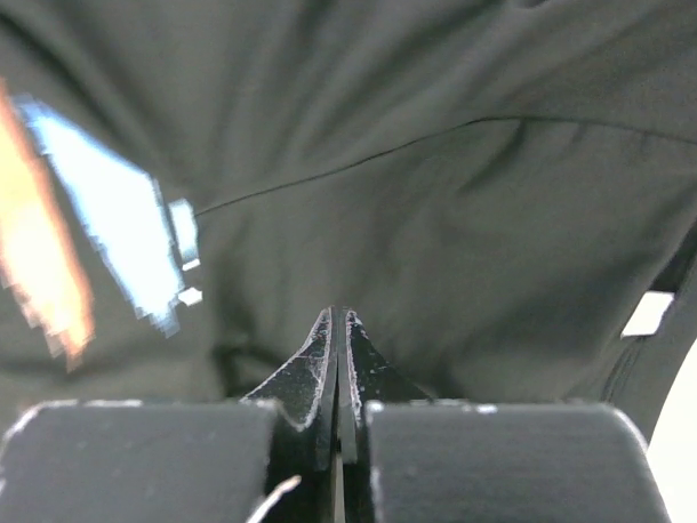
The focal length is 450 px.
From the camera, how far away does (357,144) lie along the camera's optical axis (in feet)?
0.555

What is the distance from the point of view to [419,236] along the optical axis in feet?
0.581

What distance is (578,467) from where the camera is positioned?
31 millimetres

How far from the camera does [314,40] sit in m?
0.160

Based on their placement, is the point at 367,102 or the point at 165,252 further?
the point at 165,252

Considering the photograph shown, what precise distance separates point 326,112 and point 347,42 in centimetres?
2.5

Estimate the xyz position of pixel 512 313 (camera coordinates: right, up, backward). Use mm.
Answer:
(67, -21, -182)

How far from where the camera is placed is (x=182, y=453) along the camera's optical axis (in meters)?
0.032

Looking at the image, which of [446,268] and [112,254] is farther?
[112,254]

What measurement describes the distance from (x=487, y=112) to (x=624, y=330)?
4.02 inches

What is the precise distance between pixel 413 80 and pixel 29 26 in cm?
15.4

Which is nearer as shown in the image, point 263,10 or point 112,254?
point 263,10

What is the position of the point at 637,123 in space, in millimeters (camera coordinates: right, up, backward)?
(99, 47, -152)

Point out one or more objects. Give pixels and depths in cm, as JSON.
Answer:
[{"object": "black fabric", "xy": [461, 212], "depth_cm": 17.2}]

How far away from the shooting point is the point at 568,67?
150mm

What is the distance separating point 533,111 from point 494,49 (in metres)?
0.025

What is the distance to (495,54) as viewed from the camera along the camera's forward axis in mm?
152

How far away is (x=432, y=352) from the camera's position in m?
0.193
